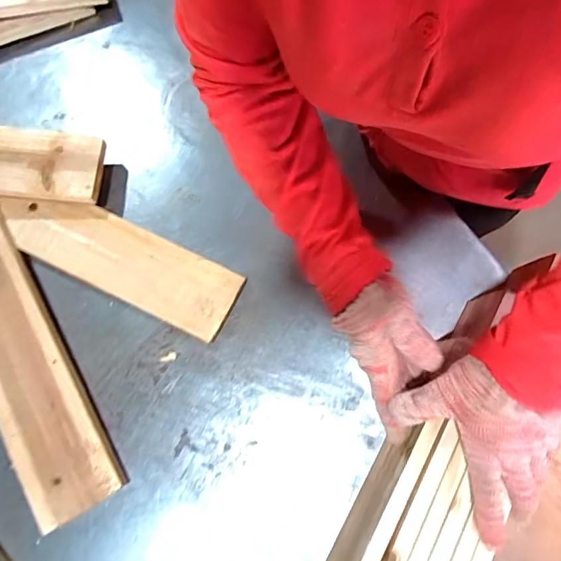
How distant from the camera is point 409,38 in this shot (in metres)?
0.203

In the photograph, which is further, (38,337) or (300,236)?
(38,337)

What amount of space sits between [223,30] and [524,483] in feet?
1.314

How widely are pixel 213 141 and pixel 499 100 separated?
404 mm

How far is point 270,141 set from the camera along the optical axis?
35.6 centimetres

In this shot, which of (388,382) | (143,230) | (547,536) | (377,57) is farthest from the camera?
(143,230)

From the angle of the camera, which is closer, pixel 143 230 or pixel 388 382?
pixel 388 382

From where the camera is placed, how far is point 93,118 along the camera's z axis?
23.45 inches

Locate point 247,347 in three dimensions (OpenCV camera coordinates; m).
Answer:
(-0.032, 0.072, 0.481)

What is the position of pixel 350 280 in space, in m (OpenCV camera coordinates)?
(0.059, 0.000, 0.349)

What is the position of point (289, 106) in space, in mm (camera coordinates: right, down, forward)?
(10, -144, 359)

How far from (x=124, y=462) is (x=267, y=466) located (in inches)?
5.57

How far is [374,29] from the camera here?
0.206m

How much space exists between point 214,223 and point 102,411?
23.2 cm

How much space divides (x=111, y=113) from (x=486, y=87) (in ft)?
1.700

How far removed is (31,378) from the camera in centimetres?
46.9

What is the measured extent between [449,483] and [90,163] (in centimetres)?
48.8

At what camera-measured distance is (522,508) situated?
34.1 cm

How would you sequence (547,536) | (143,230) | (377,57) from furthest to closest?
(143,230) > (547,536) > (377,57)

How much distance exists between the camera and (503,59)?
0.185 metres

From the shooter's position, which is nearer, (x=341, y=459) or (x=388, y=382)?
(x=388, y=382)

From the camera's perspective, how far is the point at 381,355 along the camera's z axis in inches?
13.83

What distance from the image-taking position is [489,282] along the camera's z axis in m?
0.479
